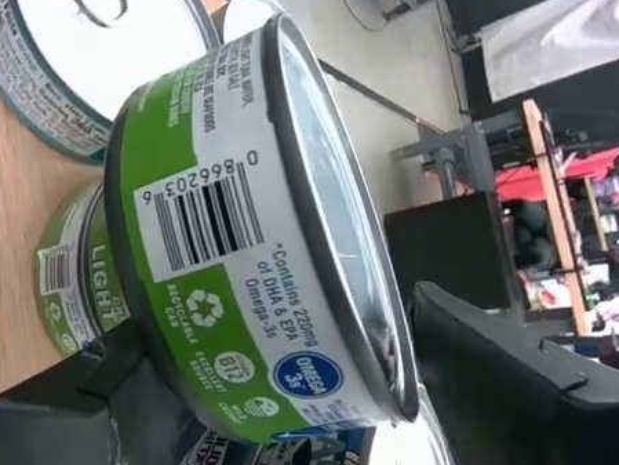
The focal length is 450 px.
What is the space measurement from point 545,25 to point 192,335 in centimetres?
548.6

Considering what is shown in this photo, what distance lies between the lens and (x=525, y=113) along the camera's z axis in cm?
247.7

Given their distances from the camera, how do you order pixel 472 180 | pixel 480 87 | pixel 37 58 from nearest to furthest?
1. pixel 37 58
2. pixel 472 180
3. pixel 480 87

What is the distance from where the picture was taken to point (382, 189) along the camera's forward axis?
261.9cm

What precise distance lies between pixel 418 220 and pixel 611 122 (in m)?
1.748

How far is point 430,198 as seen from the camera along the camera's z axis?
327.4 cm

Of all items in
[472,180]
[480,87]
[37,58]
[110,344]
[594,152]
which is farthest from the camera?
[480,87]

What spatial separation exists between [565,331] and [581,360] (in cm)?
286.9

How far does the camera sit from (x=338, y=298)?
0.078 m

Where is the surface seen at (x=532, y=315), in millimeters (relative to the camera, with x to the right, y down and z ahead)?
(1262, 470, 2665)

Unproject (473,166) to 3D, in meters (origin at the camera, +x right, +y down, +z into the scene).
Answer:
(0.921, -0.375, 2.625)

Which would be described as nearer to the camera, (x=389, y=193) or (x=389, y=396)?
(x=389, y=396)

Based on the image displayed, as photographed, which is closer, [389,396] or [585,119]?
[389,396]

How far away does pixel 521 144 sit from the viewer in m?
2.776

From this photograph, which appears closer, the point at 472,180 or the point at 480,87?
the point at 472,180

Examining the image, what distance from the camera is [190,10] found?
0.591 ft

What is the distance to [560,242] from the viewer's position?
2.354 m

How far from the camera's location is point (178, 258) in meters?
0.081

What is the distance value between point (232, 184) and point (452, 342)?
51 millimetres

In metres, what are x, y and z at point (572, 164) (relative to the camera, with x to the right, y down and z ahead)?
(1.799, -0.465, 3.231)

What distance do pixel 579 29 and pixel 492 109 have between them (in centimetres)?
99.0

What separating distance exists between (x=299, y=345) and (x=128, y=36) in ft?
0.422

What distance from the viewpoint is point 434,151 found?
2963 mm
